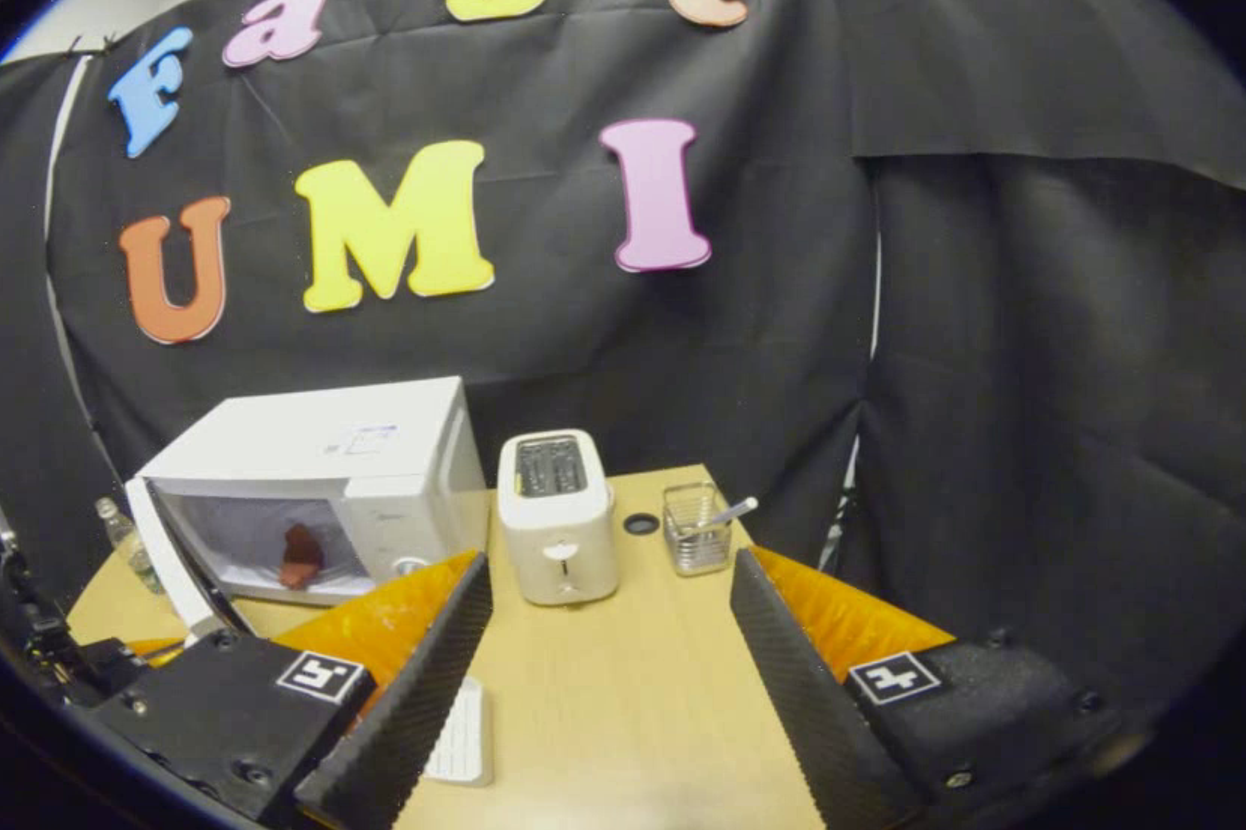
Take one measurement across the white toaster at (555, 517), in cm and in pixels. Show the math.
Actual span ~ 12.7 cm
Edge pixels: (496, 520), (613, 515)
Span in the image = sqrt((613 - 496)**2 + (520 - 515)**2) = 117 px
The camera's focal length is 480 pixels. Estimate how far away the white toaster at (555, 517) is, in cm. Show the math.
Depth = focal length * actual span / span in the image = 480 * 12.7 / 117 = 52.1 cm
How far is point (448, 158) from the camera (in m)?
0.767
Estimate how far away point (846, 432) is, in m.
0.995
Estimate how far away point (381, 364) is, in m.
0.836
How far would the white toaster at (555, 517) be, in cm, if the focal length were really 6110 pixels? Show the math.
Depth = focal length * actual span / span in the image = 6110 * 12.7 / 117 = 663.2 cm
